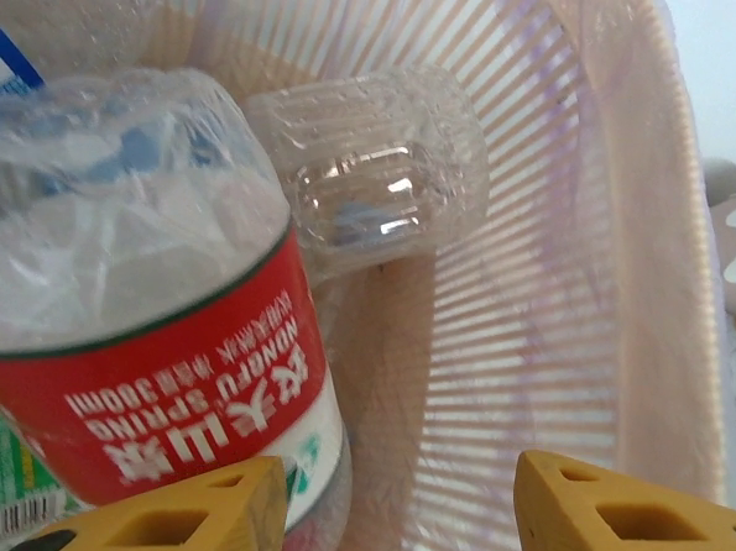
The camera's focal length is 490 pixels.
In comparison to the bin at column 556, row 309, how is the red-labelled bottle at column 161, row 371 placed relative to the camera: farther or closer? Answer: closer
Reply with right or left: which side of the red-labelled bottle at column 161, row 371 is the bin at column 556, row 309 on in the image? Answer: right
